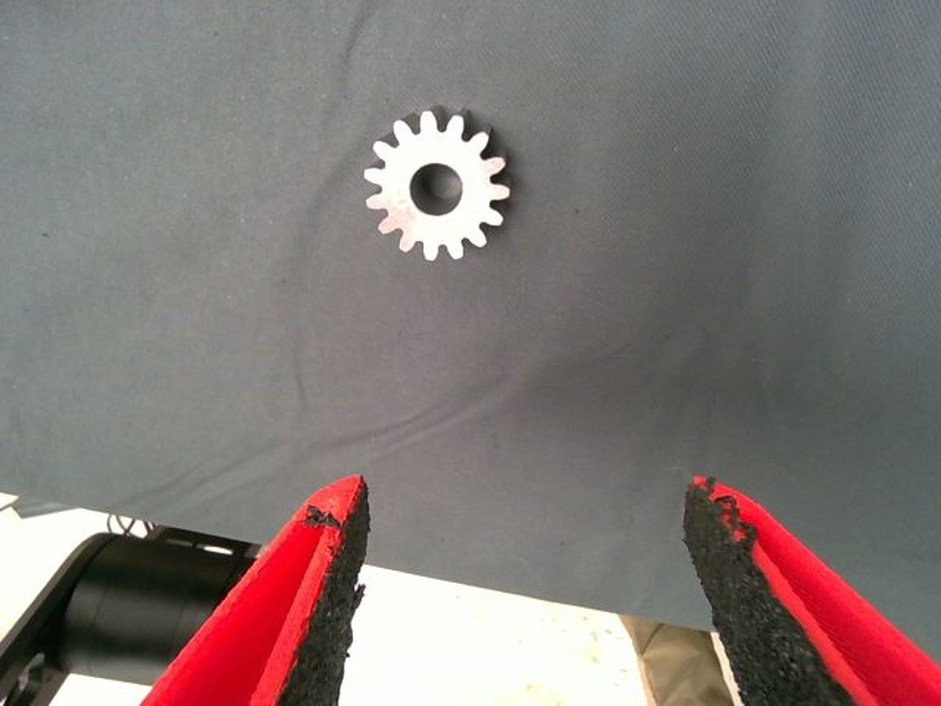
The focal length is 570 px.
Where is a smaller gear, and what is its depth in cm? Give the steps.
Position in the image: (433, 214)
Edge pixels: (433, 113), (440, 245)
Size in pixels = √((440 − 433)² + (245 − 113)²) = 132 px
True size ≈ 4.1 cm
Depth = focal length × true size / size in pixels = 570 × 4.1 / 132 = 17.7 cm
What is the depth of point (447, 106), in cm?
17.4
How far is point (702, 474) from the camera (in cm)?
23.5
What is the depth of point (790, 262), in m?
0.19
